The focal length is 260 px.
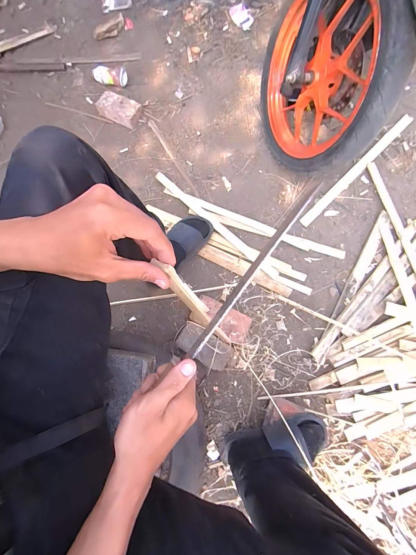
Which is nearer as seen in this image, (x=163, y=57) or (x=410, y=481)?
(x=410, y=481)

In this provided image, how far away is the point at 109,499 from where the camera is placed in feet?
0.797

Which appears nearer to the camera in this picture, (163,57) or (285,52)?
(285,52)

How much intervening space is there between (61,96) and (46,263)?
115.5 cm

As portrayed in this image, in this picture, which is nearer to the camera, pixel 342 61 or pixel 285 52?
pixel 342 61

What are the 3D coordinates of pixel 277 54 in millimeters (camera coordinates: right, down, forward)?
(216, -697, 831)

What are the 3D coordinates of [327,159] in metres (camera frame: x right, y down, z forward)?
(0.325, -0.322, 0.717)

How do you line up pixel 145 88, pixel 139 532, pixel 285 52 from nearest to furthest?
pixel 139 532
pixel 285 52
pixel 145 88

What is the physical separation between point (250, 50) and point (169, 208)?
749 mm

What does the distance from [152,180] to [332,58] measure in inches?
23.98

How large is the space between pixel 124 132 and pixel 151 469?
3.447 feet

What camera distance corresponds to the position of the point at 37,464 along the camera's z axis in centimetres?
31.1

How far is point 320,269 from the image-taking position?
2.740 feet

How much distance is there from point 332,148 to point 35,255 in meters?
0.751

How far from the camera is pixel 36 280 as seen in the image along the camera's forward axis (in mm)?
314

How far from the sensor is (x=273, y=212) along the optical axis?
2.931 feet

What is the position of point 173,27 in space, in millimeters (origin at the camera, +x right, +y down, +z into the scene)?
(-141, -1004, 1066)

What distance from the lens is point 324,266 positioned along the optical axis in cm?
83.6

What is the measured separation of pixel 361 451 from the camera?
0.697m

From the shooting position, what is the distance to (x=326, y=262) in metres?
0.838

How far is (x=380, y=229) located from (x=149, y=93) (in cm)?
98.0

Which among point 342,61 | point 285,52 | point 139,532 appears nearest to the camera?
point 139,532

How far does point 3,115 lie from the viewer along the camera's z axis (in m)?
1.021
